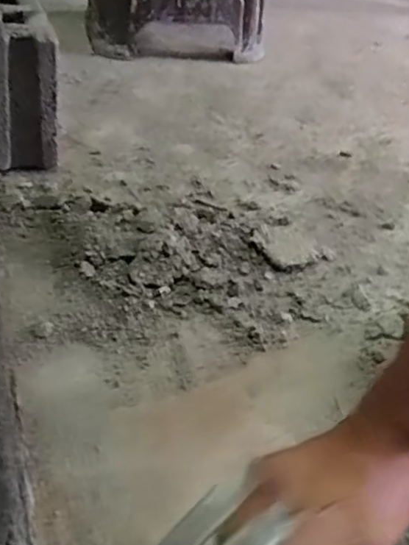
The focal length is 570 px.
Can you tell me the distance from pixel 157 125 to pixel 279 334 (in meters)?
0.589

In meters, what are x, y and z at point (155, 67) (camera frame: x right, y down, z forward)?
(-0.118, -0.494, 1.360)

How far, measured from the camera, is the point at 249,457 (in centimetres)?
51.4

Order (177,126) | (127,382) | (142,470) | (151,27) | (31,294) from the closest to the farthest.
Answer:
(142,470)
(127,382)
(31,294)
(177,126)
(151,27)

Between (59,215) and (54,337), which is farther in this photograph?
(59,215)

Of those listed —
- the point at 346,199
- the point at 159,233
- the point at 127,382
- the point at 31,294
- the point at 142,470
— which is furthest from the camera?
the point at 346,199

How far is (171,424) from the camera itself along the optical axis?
529 millimetres

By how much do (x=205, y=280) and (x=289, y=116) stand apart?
63.7 centimetres

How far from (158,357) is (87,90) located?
2.522 feet

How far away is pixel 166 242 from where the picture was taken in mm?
698

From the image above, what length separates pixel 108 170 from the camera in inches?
35.84

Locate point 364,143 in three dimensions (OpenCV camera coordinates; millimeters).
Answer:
(306, -247, 1100)

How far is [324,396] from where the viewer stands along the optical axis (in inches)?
22.55

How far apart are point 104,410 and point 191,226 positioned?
31.6cm

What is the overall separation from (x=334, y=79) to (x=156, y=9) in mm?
470

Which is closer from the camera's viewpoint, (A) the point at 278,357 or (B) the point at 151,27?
(A) the point at 278,357

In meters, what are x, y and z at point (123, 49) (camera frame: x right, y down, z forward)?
(-0.194, -0.531, 1.343)

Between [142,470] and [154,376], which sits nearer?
[142,470]

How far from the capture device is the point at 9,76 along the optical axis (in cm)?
76.5

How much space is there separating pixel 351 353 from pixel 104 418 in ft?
0.920

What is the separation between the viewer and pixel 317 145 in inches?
42.55

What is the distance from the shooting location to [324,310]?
67.6 centimetres

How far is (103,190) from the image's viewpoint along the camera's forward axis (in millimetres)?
835
